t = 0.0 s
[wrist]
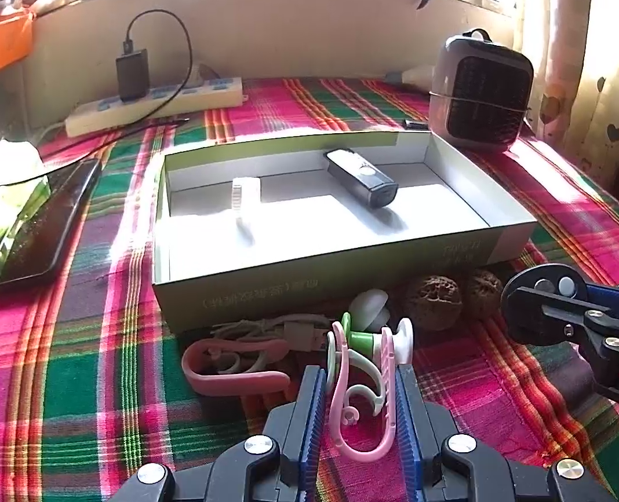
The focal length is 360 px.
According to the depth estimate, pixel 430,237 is 7.4 in from the camera.
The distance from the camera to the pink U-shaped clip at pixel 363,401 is 4.3 in.
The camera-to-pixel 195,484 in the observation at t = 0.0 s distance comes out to 2.5 in.
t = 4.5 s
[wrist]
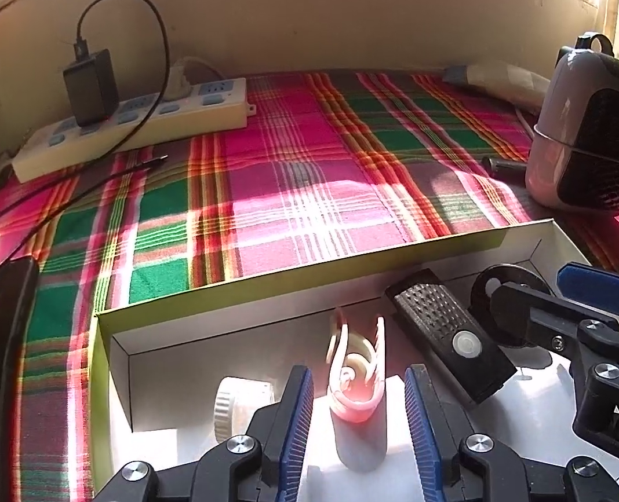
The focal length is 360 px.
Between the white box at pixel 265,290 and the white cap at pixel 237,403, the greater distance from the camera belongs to the white box.
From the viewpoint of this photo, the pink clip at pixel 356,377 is 5.2 in away.
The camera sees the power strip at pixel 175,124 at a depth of 11.4 in.
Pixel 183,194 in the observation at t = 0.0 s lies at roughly 10.8 in from the camera.
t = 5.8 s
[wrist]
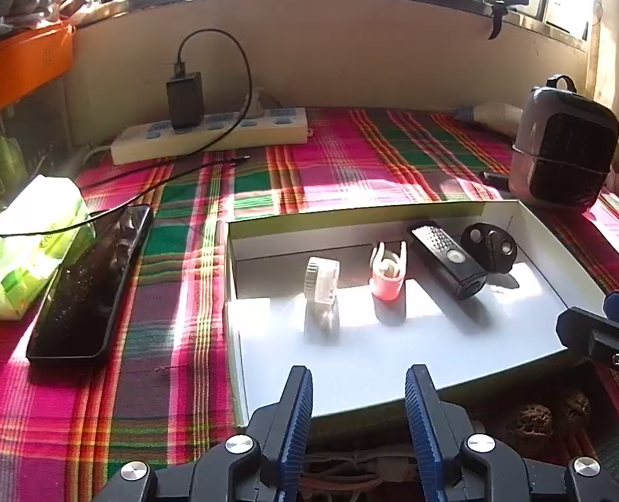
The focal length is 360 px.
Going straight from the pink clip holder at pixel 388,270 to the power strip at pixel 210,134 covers 11.5 in.
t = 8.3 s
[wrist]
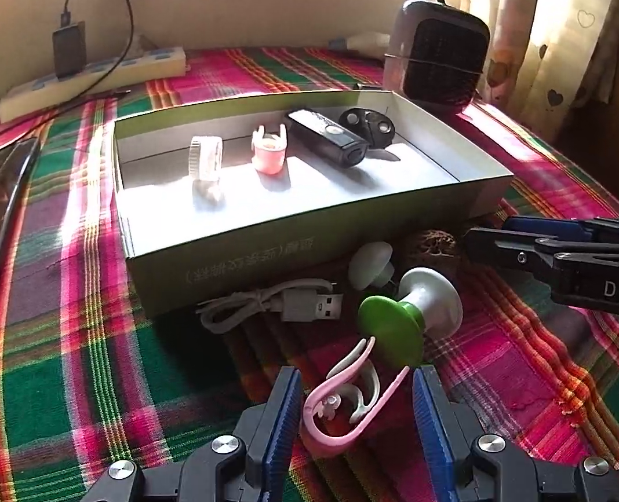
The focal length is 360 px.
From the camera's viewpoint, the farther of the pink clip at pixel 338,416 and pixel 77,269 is pixel 77,269.
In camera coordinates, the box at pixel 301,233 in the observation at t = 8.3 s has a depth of 6.2 in.
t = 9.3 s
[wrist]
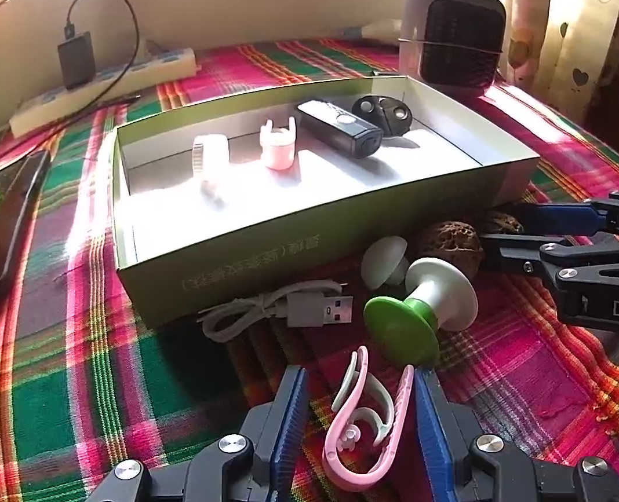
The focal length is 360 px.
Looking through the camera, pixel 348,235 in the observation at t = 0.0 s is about 9.5 in away.
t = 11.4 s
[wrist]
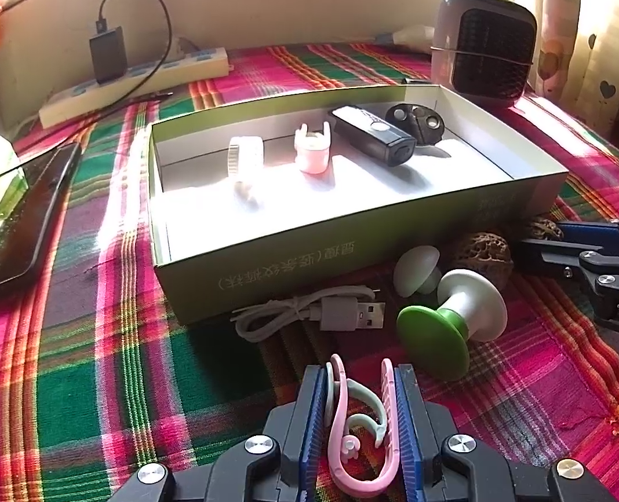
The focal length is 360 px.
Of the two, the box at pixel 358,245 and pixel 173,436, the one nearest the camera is pixel 173,436.
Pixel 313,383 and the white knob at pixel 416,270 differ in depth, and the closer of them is pixel 313,383.
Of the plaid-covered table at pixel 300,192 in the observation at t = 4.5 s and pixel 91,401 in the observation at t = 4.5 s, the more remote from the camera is the plaid-covered table at pixel 300,192 in the observation at t = 4.5 s.
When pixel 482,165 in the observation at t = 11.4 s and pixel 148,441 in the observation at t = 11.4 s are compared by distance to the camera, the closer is pixel 148,441 in the observation at t = 11.4 s.
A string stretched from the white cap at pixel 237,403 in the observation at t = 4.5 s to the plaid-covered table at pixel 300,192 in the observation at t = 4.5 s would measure 6.1 in.
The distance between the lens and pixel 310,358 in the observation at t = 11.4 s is 5.4 in.
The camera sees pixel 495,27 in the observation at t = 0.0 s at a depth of 22.4 in.
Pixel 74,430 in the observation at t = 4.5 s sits 5.1 in from the camera.
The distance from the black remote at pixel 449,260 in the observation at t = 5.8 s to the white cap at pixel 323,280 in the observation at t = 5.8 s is 3.5 in.
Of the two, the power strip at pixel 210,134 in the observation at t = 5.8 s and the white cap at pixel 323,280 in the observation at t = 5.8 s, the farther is the power strip.
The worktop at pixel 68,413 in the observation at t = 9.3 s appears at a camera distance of 4.4 in.
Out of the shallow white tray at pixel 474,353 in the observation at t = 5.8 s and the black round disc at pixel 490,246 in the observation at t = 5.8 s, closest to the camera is the shallow white tray.
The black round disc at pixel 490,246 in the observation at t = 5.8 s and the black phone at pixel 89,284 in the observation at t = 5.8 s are 12.1 in apart.
